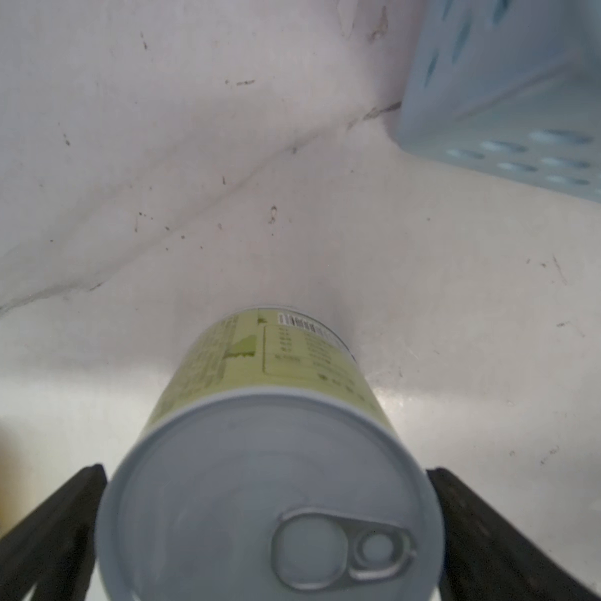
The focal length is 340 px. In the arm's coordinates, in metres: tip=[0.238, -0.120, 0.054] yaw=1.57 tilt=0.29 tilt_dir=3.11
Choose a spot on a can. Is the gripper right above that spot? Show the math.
Can: pixel (271, 497)
Going straight down, the gripper lands at: (268, 487)
Gap right in the picture ≈ 0.000 m
Gap up in the picture ≈ 0.015 m, ignoring height (the point only appears below the landing spot because of the viewpoint)
Picture right, in the arm's axes = (cos(yaw), sin(yaw)) = (cos(1.57), sin(1.57)) = (0.001, 1.000)
Picture up, in the arm's axes = (-sin(yaw), cos(yaw)) = (-1.000, 0.001)
Move = gap right × picture right + gap up × picture up = 0.000 × (0.001, 1.000) + 0.015 × (-1.000, 0.001) = (-0.015, 0.000) m
Goal = tip + move = (0.238, -0.120) + (-0.015, 0.000) = (0.223, -0.120) m
Length of the move = √((-0.015)² + 0.000²) = 0.015 m
Lined up (within 0.02 m)? 0.015 < 0.02, so yes
